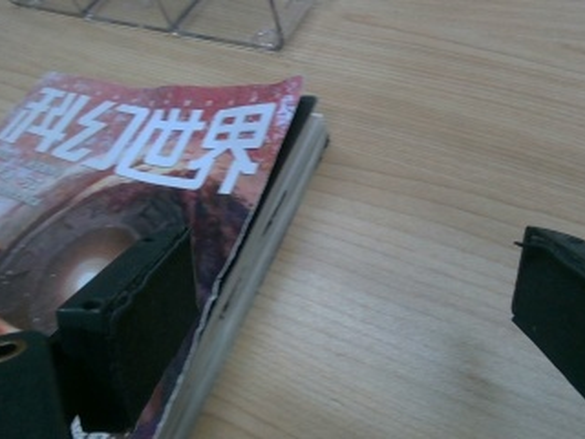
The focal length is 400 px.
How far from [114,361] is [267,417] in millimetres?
87

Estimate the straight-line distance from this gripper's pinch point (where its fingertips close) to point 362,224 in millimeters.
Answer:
53

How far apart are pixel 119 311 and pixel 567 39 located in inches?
8.92

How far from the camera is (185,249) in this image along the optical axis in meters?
0.092

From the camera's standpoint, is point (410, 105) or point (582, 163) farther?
point (410, 105)

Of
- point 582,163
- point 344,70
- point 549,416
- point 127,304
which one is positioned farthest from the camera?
point 344,70

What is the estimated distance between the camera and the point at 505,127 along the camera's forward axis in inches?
6.67

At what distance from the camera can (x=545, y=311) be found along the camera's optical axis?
0.081m

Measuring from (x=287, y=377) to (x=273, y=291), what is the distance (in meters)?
0.033

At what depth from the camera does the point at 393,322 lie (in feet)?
0.467

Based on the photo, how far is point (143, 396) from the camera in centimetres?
7.4

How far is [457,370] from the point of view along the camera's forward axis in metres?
0.130

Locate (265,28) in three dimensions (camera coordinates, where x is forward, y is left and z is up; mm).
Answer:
(237, 15, 114)

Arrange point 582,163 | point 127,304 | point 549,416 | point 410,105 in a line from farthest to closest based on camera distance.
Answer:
point 410,105, point 582,163, point 549,416, point 127,304

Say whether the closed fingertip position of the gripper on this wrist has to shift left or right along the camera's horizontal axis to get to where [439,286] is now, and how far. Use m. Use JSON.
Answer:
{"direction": "right", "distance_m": 0.038}

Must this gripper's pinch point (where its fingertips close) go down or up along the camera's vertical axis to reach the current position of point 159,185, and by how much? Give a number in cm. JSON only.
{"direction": "up", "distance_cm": 2.1}

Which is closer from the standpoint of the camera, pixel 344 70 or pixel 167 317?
pixel 167 317

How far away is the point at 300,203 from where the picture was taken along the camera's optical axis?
17.4 cm

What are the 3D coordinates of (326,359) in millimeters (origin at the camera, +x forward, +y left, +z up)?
(142, -12, -50)

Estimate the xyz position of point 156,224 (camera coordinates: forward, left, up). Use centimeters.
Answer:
(16.5, 5.5, -0.2)

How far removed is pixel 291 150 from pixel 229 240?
0.044m

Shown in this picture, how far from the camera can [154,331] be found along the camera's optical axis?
7.9 cm

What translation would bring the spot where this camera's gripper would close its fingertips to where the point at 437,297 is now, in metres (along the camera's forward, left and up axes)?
(0.031, -0.037, -0.022)

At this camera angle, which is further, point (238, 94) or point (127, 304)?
point (238, 94)

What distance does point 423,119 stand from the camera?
18.1 cm

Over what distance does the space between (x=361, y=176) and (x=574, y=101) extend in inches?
3.99

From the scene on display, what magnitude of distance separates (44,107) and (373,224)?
0.197 metres
